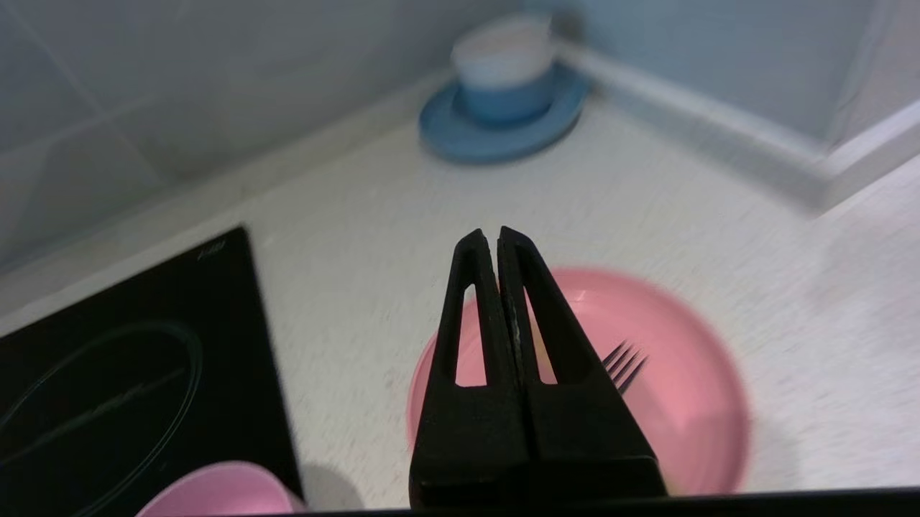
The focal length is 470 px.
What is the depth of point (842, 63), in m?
0.31
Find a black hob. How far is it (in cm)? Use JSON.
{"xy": [141, 392], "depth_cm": 39.8}
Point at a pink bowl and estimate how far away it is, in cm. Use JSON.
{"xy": [231, 487], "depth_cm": 27.1}
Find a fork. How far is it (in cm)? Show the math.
Location: (618, 361)
Edges: (607, 355), (635, 376)
Apparent span = √((635 − 607)² + (376 − 355)²) = 35 px
Physical span ≈ 2.2 cm
Distance from the camera = focal length × physical span / apparent span = 470 × 2.2 / 35 = 29.5 cm
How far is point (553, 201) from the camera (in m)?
0.47
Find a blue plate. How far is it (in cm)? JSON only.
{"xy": [468, 141], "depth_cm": 55.1}
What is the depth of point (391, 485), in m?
0.30
